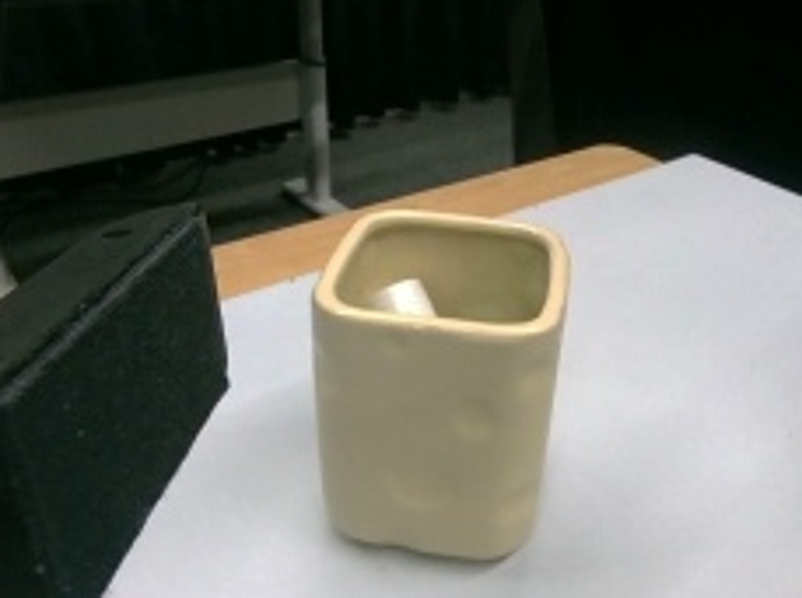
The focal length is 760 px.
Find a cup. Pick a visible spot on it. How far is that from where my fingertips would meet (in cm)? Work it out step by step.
Where the fingertips would meet: pixel (575, 284), depth ~ 11.2 cm
Cup: pixel (443, 285), depth ~ 31.2 cm
Forward = object depth - fingertip depth = 31.2 - 11.2 = 20.0 cm
Right of the fingertips ~ -3.6 cm
Down from the fingertips ~ 0.4 cm
Straight-line distance = sqrt(forward**2 + right**2 + down**2) = sqrt(20.0**2 + (-3.6)**2 + 0.4**2) = 20.3 cm
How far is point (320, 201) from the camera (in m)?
1.985
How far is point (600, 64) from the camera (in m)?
1.475
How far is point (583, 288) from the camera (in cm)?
47.6
